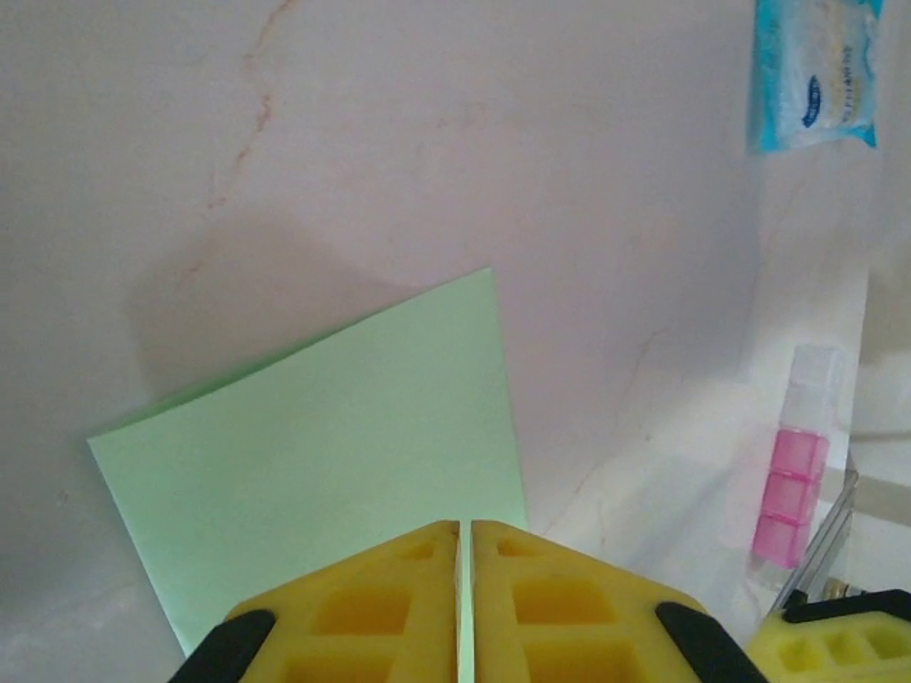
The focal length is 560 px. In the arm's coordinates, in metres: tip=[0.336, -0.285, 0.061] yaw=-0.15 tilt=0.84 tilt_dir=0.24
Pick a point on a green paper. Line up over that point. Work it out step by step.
Green paper: at (372, 434)
Where the gripper would land: (326, 479)
Gap right in the image ≈ 0.012 m
Gap up in the image ≈ 0.007 m
Image right, in the arm's axes = (cos(yaw), sin(yaw)) = (cos(-0.15), sin(-0.15)) = (0.989, -0.149)
Image up, in the arm's axes = (-sin(yaw), cos(yaw)) = (0.149, 0.989)
Move = gap right × image right + gap up × image up = 0.012 × (0.989, -0.149) + 0.007 × (0.149, 0.989) = (0.013, 0.005) m
Goal = tip + move = (0.336, -0.285) + (0.013, 0.005) = (0.349, -0.280) m
Distance to move = √(0.013² + 0.005²) = 0.014 m
Lined up already (within 0.02 m)? 0.014 < 0.02, so yes
